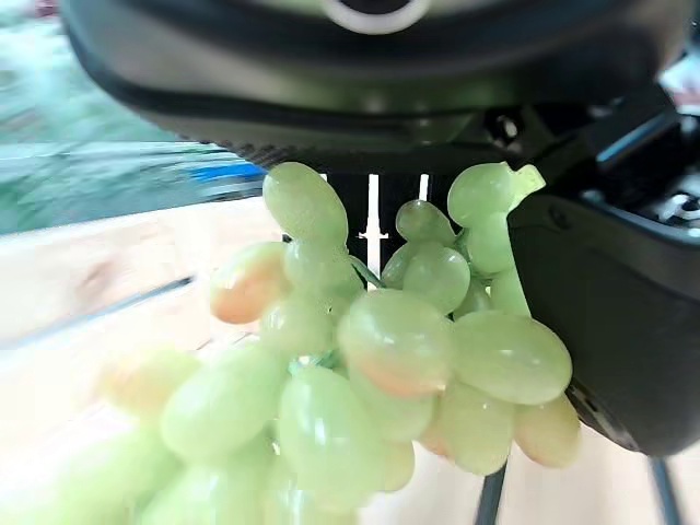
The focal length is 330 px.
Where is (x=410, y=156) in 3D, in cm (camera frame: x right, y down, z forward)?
(0.8, -2.3, 6.5)

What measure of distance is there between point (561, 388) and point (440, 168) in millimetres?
54

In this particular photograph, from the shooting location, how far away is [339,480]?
0.068m

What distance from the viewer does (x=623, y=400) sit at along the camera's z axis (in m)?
0.064

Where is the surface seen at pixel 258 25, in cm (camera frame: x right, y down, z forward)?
(-1.4, -3.2, 4.3)

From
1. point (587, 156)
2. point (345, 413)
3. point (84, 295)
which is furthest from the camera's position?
point (84, 295)

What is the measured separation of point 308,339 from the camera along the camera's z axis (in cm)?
7.5

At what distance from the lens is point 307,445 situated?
68 mm

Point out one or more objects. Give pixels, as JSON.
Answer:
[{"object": "green grapes", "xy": [372, 372]}]

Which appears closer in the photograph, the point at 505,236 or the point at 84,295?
the point at 505,236

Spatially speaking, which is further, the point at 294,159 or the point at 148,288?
the point at 148,288

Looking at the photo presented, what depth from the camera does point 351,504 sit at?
69 mm

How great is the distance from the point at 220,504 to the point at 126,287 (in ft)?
0.855

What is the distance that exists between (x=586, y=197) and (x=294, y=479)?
0.076 m

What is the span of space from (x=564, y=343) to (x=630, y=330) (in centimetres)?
1.6

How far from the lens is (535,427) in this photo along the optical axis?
7.8 cm

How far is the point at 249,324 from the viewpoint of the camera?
3.16 inches

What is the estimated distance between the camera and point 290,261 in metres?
0.077
